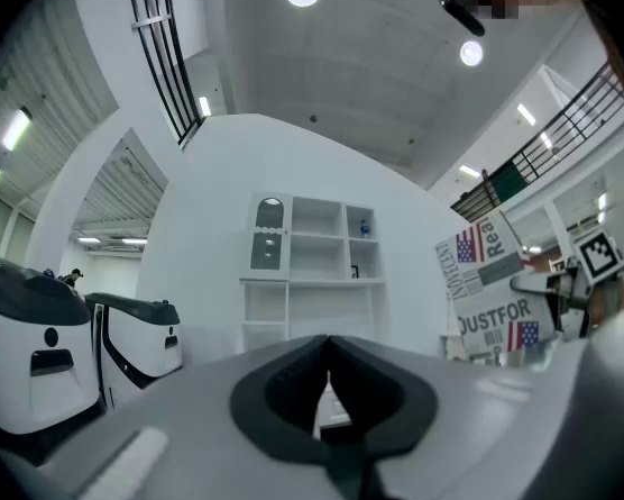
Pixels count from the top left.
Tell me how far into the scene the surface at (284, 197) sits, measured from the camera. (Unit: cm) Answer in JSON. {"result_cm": 124}
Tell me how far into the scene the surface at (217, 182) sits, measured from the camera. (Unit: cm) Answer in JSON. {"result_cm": 158}
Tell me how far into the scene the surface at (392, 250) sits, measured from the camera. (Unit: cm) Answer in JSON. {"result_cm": 155}
